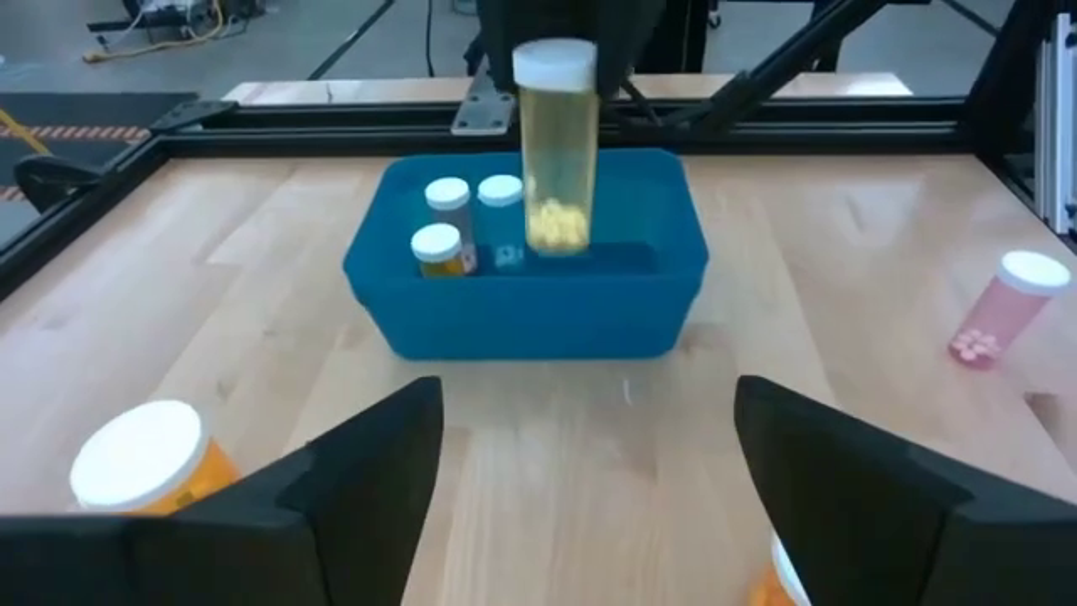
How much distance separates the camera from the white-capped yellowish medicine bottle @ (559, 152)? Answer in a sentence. Looking through the camera, the white-capped yellowish medicine bottle @ (559, 152) is about 0.160 metres away.
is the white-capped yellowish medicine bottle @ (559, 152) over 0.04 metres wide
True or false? False.
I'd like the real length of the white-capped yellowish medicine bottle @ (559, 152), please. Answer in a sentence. The estimate for the length of the white-capped yellowish medicine bottle @ (559, 152) is 0.065 metres.
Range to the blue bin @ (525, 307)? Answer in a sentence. The camera's distance to the blue bin @ (525, 307) comes out to 0.278 metres.
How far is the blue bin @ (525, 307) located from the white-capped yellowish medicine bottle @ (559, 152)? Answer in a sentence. The straight-line distance between the blue bin @ (525, 307) and the white-capped yellowish medicine bottle @ (559, 152) is 0.127 metres.
